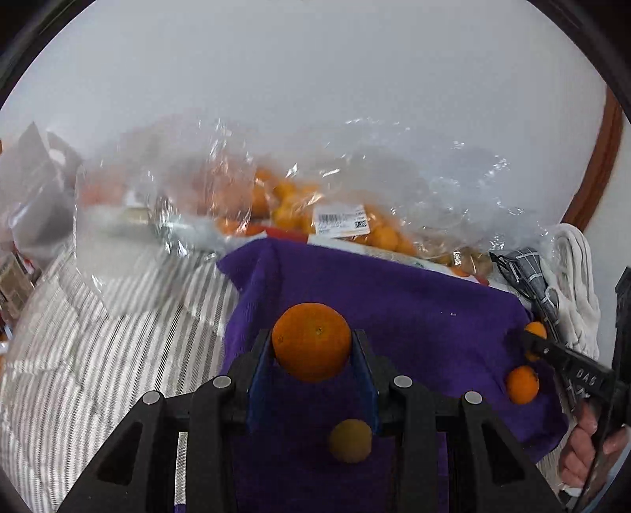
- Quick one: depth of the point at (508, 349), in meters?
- Depth: 0.206 meters.
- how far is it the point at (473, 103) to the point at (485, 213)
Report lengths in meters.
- I'd say 0.166 meters.
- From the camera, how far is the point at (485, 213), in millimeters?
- Its depth is about 261 millimeters.
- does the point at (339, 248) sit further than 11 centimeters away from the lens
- yes
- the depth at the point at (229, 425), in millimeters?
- It's roughly 63 millimeters from the lens.
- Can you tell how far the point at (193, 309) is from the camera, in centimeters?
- Roughly 16.9 centimeters.
